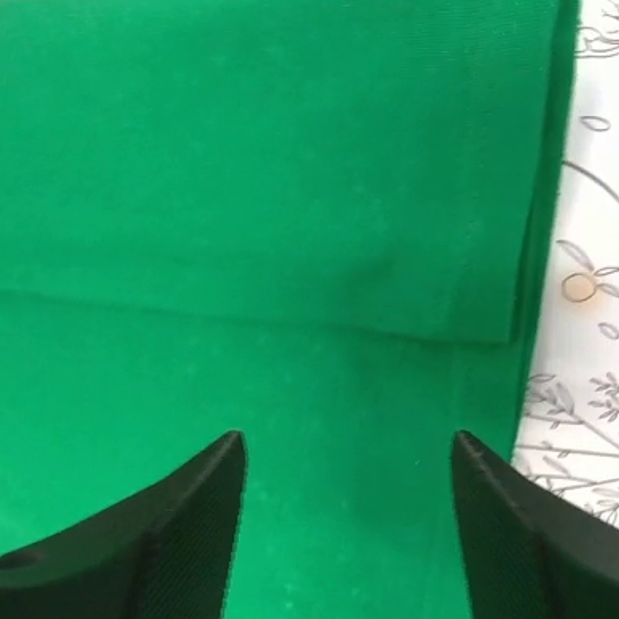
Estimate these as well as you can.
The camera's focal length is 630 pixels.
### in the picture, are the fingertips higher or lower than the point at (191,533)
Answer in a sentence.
In the picture, the fingertips appear higher than the point at (191,533).

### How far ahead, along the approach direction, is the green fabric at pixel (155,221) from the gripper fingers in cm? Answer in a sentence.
The approach depth from the fingertips to the green fabric is about 8.5 centimetres.

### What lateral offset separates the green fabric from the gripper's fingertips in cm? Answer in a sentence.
Seen from the wrist camera, the green fabric is offset from the fingertips by 6.3 centimetres to the left.

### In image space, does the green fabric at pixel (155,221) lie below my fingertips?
No.

